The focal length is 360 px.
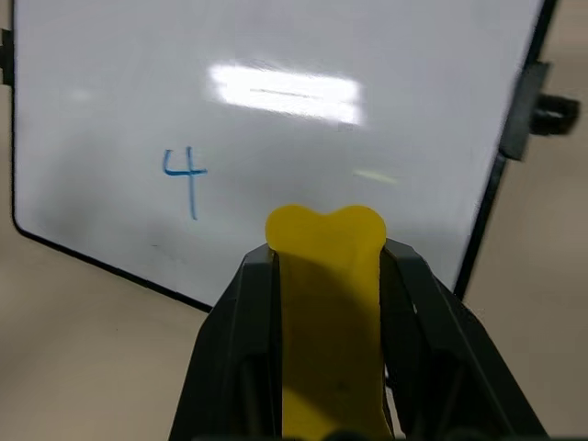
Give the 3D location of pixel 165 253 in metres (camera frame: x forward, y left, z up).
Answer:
(0.206, 0.070, -0.019)

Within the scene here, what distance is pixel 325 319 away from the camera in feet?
0.285

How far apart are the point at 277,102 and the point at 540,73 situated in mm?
105

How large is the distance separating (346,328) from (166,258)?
14.6cm

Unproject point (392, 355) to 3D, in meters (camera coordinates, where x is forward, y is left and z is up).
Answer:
(0.077, -0.022, -0.029)

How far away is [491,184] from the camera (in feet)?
0.464

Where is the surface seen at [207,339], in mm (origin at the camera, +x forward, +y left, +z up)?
(66, 15, -22)

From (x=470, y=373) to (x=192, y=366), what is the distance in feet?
0.155

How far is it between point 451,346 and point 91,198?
0.219 m

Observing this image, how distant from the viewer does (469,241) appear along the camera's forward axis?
146 mm

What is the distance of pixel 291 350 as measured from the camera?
0.282 ft

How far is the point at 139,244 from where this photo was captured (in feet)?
0.696

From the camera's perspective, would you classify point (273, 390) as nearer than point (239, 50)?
Yes

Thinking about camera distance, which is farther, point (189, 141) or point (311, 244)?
point (189, 141)

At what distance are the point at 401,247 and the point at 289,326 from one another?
1.28 inches

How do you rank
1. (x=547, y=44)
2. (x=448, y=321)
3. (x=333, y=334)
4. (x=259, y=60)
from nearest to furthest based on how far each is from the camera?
(x=448, y=321) → (x=333, y=334) → (x=547, y=44) → (x=259, y=60)

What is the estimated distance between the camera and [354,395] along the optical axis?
0.279 ft

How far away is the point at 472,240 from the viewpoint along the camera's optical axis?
0.146m

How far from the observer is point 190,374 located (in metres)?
0.061

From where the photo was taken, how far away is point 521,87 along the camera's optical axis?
134 mm

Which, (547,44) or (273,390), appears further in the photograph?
(547,44)

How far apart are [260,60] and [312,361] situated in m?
0.140

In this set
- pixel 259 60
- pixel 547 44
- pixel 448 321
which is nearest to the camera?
pixel 448 321
